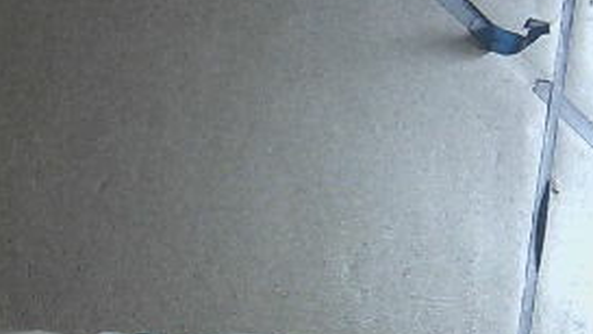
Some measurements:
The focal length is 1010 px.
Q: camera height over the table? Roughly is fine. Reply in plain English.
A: The camera is at 18 centimetres.
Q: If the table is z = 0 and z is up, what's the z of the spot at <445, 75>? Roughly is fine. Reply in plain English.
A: Its height is 0 centimetres.
